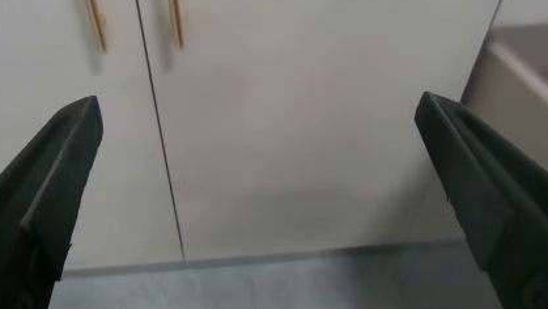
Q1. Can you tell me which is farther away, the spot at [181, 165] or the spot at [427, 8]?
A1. spot at [181, 165]

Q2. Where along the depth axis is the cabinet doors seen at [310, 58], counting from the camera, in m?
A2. 0.504

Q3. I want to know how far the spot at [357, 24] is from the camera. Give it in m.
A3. 0.484

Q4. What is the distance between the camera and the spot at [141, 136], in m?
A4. 0.543

